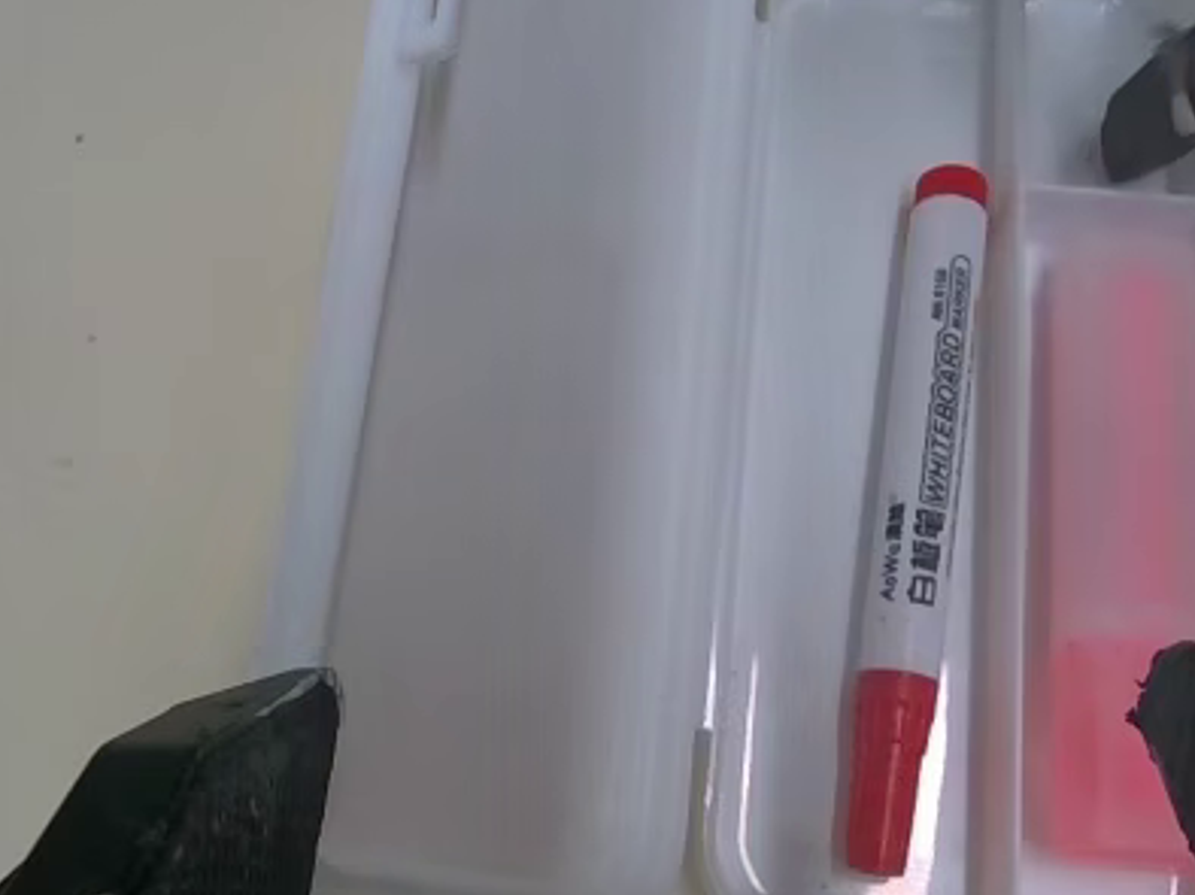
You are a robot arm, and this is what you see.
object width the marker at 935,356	1.4 cm
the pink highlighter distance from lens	20.7 cm
